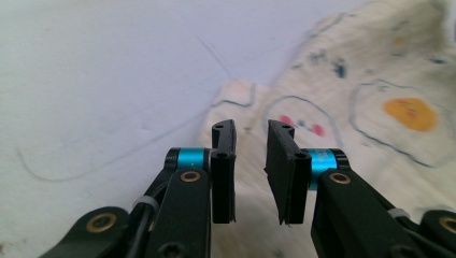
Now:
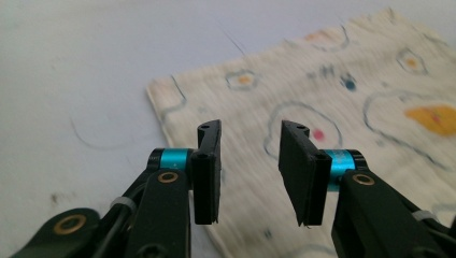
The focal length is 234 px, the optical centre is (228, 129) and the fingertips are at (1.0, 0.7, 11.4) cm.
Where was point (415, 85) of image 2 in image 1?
[396, 71]
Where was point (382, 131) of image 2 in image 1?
[365, 127]
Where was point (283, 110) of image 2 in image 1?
[276, 106]
